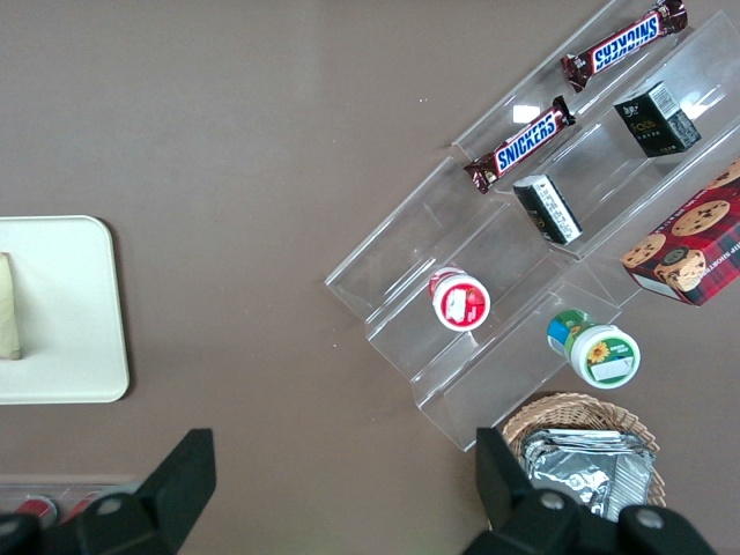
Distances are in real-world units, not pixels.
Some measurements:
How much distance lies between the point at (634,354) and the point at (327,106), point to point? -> I'd say 42.9 cm.
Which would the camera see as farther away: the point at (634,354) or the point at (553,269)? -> The more distant is the point at (553,269).
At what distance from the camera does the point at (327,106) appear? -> Around 56.8 cm.
